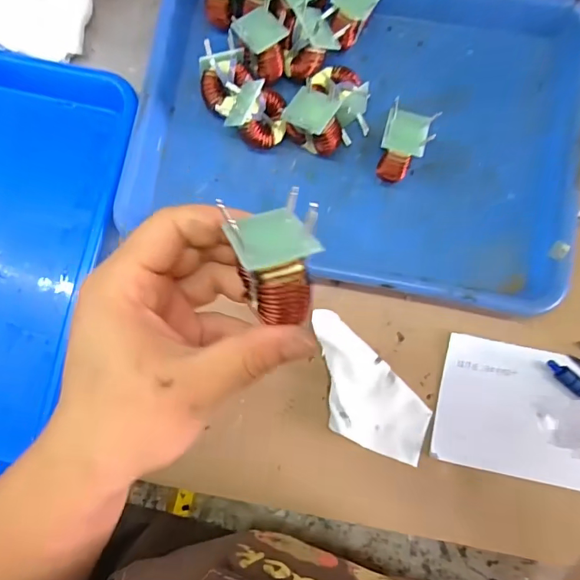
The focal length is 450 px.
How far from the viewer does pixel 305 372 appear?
345 mm

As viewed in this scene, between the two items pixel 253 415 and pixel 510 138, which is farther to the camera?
pixel 510 138

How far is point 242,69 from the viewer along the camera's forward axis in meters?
0.37

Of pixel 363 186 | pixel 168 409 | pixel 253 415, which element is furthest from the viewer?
pixel 363 186

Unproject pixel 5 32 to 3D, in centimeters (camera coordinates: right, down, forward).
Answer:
(-22.4, -20.0, 35.7)

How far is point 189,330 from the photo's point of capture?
0.21 metres

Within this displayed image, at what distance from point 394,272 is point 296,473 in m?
0.17

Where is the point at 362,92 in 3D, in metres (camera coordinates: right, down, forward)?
(0.052, -0.145, 0.357)

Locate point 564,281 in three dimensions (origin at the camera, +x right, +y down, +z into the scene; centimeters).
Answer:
(19.0, -0.4, 33.4)

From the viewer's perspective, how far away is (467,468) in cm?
32.6

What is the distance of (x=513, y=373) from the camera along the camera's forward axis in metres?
0.35

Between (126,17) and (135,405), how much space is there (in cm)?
37.7

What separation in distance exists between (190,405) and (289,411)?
0.595 ft

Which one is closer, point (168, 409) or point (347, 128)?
point (168, 409)

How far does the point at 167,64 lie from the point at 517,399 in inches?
14.51

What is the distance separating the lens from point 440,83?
0.40 meters

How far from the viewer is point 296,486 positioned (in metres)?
0.34

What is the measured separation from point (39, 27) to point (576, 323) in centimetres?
47.8

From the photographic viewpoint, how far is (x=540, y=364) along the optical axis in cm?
34.3

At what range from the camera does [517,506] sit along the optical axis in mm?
309

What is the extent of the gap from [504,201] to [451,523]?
0.801 feet

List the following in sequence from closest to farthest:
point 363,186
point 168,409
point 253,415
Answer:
point 168,409
point 253,415
point 363,186
